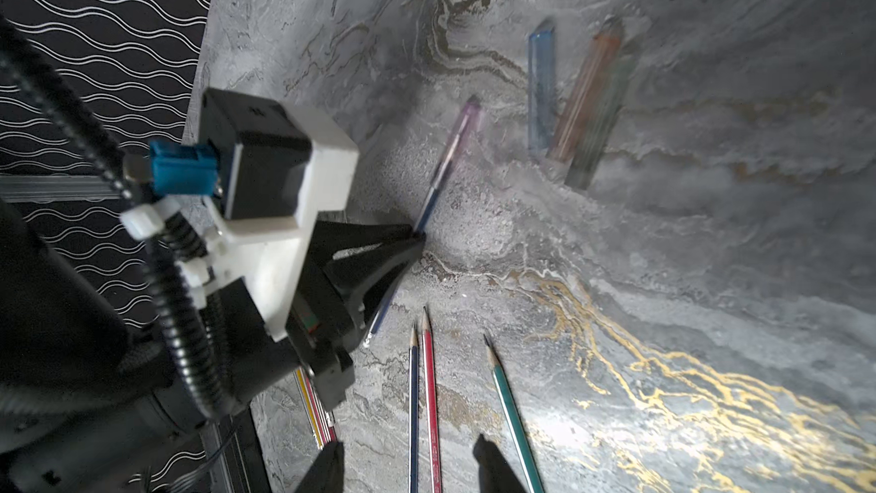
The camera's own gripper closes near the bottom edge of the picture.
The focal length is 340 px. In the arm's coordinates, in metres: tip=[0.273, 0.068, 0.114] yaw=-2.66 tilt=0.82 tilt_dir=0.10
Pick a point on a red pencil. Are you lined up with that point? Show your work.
Red pencil: at (428, 333)
Spot straight below the gripper: (566, 348)
Error right in the image ≈ -0.096 m
Error up in the image ≈ -0.018 m (measured parallel to the ground, though from here the point appears above the landing spot)
Image right, in the arm's axes = (cos(yaw), sin(yaw)) = (cos(-2.66), sin(-2.66)) = (-0.886, -0.463)
Image up, in the arm's axes = (-sin(yaw), cos(yaw)) = (0.463, -0.886)
Move = error right * image right + error up * image up = -0.096 * (-0.886, -0.463) + (-0.018) * (0.463, -0.886) = (0.077, 0.060) m
Target = tip + move = (0.273, 0.068) + (0.077, 0.060) = (0.350, 0.128) m
Length of the move = sqrt(0.077^2 + 0.060^2) = 0.098 m
Lined up (within 0.02 m)? 0.098 >= 0.02, so no
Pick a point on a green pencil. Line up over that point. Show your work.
Green pencil: at (501, 385)
Spot straight below the gripper: (566, 348)
Error right in the image ≈ -0.033 m
Error up in the image ≈ -0.029 m
Image right, in the arm's axes = (cos(yaw), sin(yaw)) = (cos(-2.66), sin(-2.66)) = (-0.886, -0.463)
Image up, in the arm's axes = (-sin(yaw), cos(yaw)) = (0.463, -0.886)
Move = error right * image right + error up * image up = -0.033 * (-0.886, -0.463) + (-0.029) * (0.463, -0.886) = (0.016, 0.041) m
Target = tip + move = (0.273, 0.068) + (0.016, 0.041) = (0.289, 0.109) m
Length of the move = sqrt(0.016^2 + 0.041^2) = 0.044 m
Lined up to begin with (within 0.02 m)? 0.044 >= 0.02, so no
